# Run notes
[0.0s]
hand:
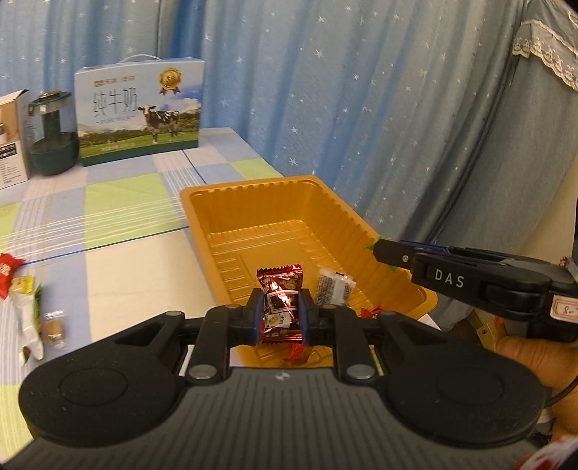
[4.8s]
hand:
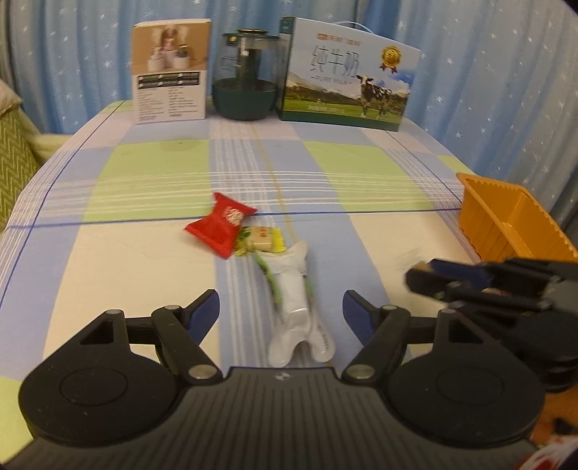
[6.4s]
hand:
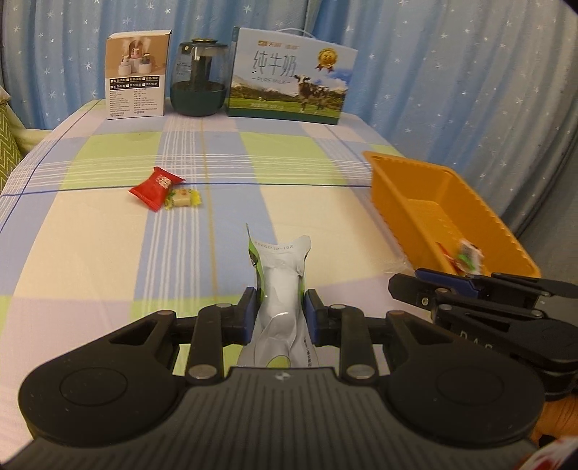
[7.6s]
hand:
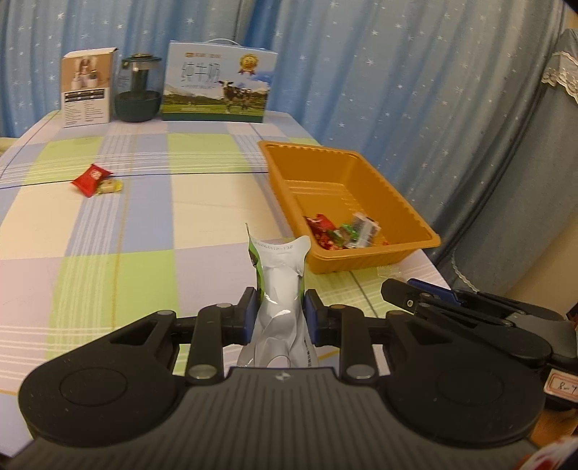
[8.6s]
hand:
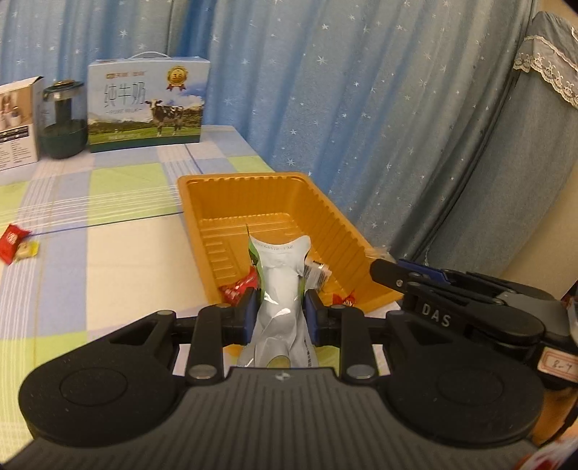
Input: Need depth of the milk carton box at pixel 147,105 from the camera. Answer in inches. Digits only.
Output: 19.3
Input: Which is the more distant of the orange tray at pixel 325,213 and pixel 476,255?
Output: pixel 476,255
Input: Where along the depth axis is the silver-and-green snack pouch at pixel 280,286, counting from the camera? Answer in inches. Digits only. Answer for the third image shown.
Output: 5.7
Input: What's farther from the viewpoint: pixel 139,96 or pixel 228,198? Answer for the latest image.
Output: pixel 139,96
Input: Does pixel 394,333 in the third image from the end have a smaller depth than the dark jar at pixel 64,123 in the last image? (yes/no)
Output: Yes.
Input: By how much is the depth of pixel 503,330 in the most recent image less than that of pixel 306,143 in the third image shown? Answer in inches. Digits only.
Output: 16.6
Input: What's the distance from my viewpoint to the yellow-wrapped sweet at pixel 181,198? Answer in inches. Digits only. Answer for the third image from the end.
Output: 12.0
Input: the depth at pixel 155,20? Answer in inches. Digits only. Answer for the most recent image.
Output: 19.0
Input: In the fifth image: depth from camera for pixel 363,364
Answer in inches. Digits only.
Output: 2.5
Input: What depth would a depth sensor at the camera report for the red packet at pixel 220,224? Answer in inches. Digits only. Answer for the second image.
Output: 9.2
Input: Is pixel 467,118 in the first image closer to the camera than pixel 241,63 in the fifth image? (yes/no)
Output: No.
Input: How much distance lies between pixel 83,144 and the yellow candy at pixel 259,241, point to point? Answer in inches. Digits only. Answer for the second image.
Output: 14.2
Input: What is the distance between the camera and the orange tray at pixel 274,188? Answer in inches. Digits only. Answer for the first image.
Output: 15.4
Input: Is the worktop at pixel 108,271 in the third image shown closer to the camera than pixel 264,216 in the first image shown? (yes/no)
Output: Yes.
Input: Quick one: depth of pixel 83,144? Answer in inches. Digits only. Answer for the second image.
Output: 13.5
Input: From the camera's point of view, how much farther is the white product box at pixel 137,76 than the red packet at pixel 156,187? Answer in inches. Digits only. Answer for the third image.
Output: 4.9
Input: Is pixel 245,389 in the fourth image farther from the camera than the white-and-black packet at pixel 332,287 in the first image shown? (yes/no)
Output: No.
